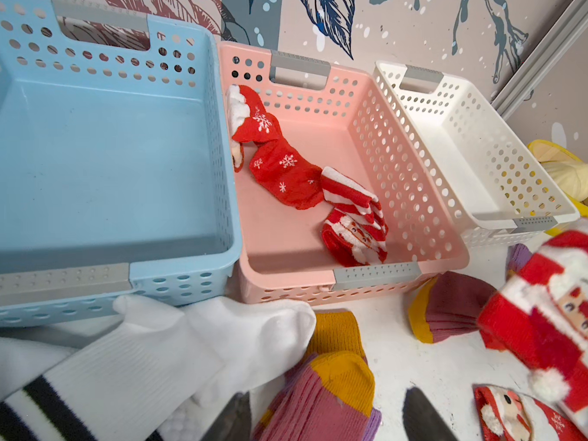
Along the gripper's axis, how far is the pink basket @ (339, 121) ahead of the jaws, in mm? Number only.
415
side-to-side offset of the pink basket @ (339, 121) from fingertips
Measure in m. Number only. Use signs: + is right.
0.024
